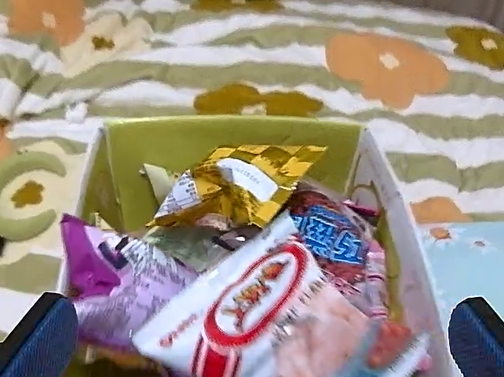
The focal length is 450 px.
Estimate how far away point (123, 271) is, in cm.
24.7
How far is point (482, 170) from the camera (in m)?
0.798
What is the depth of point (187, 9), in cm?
112.1
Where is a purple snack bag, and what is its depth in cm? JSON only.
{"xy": [122, 280], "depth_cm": 23.9}
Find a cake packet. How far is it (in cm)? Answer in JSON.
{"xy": [238, 185], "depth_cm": 26.9}
